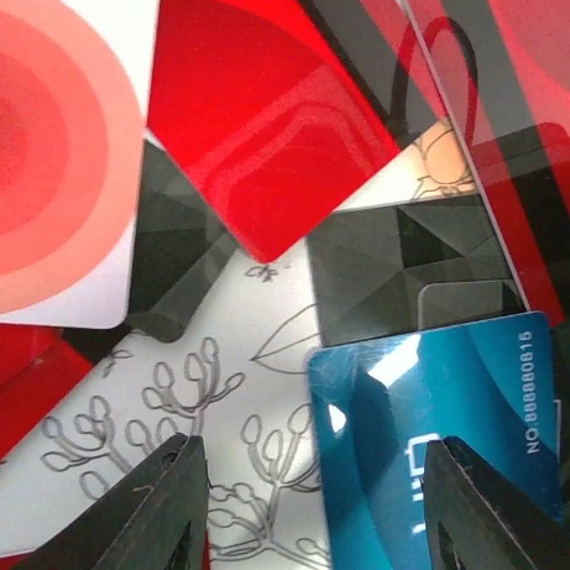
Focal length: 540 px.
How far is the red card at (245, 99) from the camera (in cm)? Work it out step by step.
Physical span ~ 3.5 cm
Edges: (172, 155), (323, 40)
Span in pixels = sqrt((323 - 172)**2 + (155 - 40)**2) = 190 px
Depth = focal length * physical span / span in pixels = 540 * 3.5 / 190 = 9.9 cm
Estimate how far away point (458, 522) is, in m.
0.080
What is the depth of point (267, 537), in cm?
10.3
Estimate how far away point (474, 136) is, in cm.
11.1
